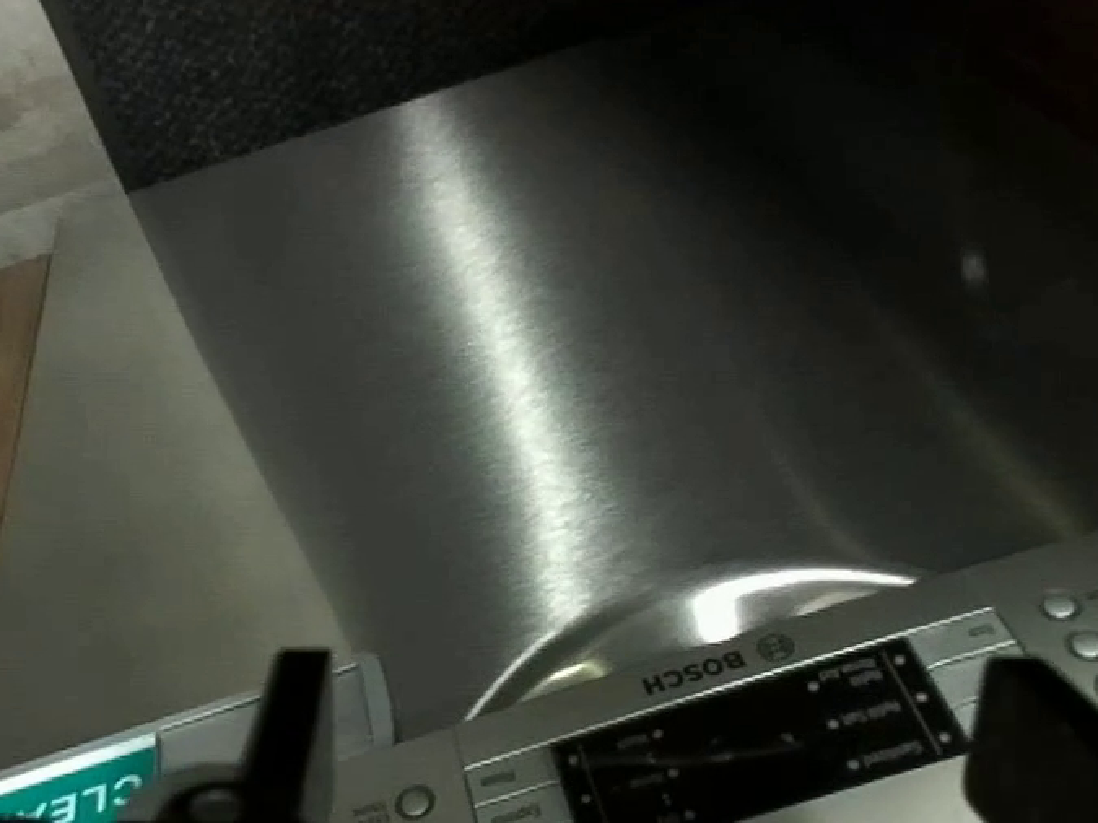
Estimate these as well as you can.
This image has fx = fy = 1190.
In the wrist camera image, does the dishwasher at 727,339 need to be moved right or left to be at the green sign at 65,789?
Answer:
left
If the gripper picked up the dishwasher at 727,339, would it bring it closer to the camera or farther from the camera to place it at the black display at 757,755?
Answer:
closer
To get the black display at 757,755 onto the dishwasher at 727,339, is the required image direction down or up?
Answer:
up
